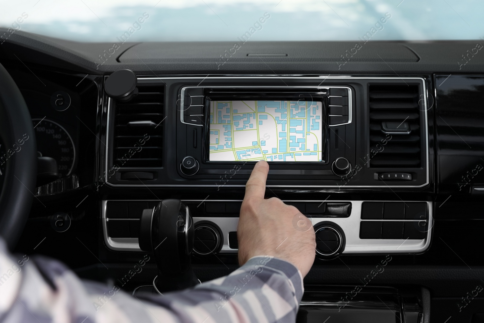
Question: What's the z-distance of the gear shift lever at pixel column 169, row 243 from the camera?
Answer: Approximately 54.5 cm.

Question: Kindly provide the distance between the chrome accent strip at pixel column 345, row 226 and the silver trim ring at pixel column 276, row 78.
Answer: Around 20.6 cm.

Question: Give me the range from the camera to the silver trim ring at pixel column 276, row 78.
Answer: It's roughly 62.5 cm from the lens.

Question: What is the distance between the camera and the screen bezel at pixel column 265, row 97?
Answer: Close to 62.2 cm.

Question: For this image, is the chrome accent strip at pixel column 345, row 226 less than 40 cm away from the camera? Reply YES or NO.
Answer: NO

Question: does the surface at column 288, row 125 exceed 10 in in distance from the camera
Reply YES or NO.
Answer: YES

